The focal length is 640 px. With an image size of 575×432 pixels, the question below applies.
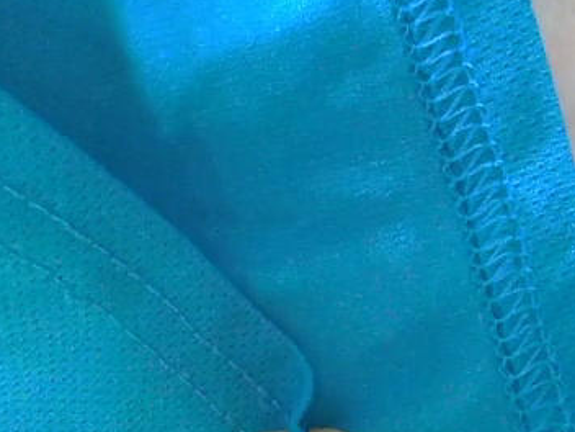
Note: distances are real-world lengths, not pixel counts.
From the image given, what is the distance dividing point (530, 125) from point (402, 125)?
1.8 cm

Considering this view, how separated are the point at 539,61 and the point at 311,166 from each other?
0.04m

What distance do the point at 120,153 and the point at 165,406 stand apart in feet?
0.12

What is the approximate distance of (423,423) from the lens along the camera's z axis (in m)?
0.09

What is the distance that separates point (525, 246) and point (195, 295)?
4.8 cm

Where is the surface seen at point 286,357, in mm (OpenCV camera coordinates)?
(0, 21, 93)

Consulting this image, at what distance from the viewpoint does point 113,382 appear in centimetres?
9.4

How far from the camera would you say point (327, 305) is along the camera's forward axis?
94mm

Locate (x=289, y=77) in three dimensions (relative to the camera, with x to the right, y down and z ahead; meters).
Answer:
(0.000, -0.020, 0.090)

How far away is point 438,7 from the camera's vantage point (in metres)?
0.09

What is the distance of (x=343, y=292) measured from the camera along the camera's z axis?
93 millimetres

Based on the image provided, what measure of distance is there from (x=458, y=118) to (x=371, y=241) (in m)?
0.02

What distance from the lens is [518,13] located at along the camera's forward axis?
0.288 ft

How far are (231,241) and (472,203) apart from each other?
1.39 inches

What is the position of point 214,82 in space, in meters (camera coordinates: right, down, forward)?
(-0.010, -0.019, 0.091)

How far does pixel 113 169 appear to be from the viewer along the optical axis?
94 millimetres

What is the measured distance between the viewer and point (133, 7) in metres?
0.09

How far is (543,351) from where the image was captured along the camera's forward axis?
92mm
